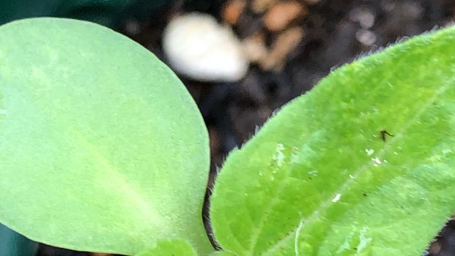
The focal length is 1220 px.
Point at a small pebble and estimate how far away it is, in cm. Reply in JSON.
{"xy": [204, 49], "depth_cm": 15.8}
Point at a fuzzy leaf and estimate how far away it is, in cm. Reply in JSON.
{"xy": [363, 170], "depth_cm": 11.7}
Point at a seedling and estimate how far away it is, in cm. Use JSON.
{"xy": [286, 251], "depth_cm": 12.5}
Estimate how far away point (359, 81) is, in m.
0.112
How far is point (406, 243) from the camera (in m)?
0.119
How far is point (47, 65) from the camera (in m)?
0.127
